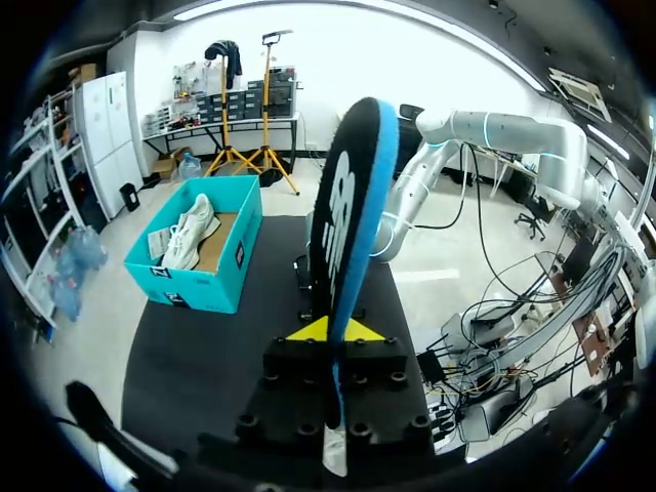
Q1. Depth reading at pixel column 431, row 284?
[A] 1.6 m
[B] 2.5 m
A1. A

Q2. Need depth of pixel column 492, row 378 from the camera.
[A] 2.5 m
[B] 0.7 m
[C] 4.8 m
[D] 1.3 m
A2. B

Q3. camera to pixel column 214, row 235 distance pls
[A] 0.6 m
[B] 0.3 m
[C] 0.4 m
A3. A

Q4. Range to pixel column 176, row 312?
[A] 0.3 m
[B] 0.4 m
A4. B

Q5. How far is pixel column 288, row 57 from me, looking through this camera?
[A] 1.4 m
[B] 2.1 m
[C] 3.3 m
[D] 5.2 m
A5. B

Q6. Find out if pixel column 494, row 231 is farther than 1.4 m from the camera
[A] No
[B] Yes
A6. B

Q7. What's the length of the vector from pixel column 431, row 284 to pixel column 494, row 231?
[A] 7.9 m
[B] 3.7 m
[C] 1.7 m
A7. C

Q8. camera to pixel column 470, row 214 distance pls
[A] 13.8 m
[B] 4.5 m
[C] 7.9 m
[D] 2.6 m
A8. D

